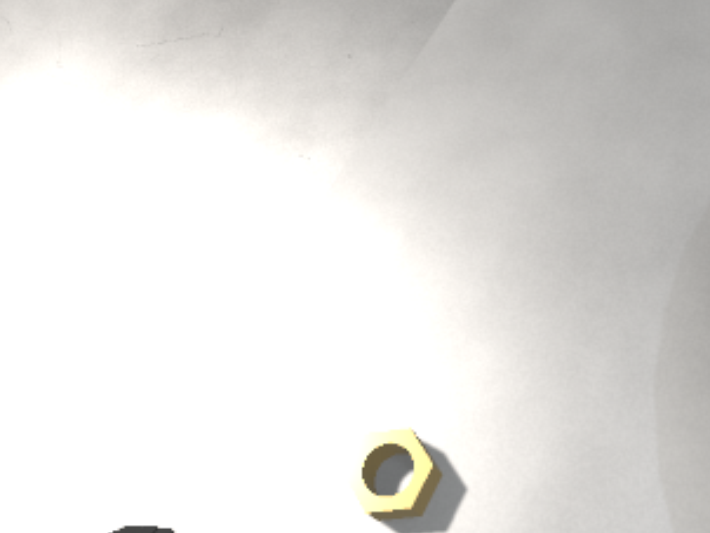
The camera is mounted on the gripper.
Q: depth from camera for the nut located at (372, 463)
In mm, please. No need to be exact. Write numbers in words.
A: one hundred eighty-one millimetres
Q: What's the depth of the surface at (67, 437) in this frame? In mm, please. No need to be exact. Write numbers in words.
A: two hundred sixteen millimetres
Q: Next: the surface at (224, 261) or the surface at (104, 36), which is closer to the camera?
A: the surface at (224, 261)
Q: Kindly provide the distance between the nut located at (372, 463) and the surface at (224, 261). In mm, please. No need to be exact. Write numbers in words.
A: seventy millimetres
Q: What is the depth value of the surface at (393, 142)? In mm, please. No need to be exact. Write numbers in words.
A: two hundred twenty-two millimetres
